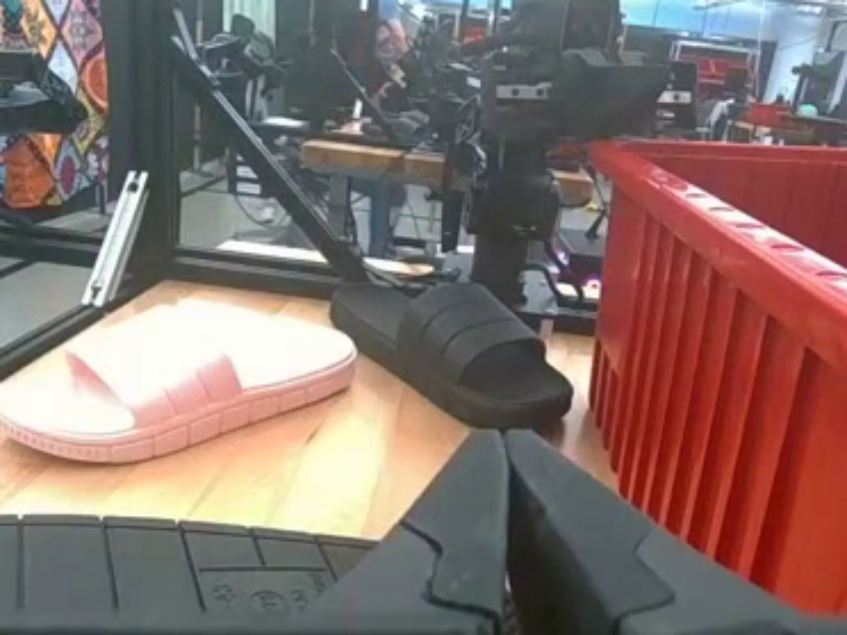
If the box drawn around the black slide @ column 449, row 340 is expanded until it covers the pink slide @ column 208, row 365 too, which vertical edge of the box stays where it was, the right or left one?
=> right
From the camera's view, which side of the pink slide @ column 208, row 365 should you push, right or left, to slide it toward the black slide @ column 449, row 340?
=> left
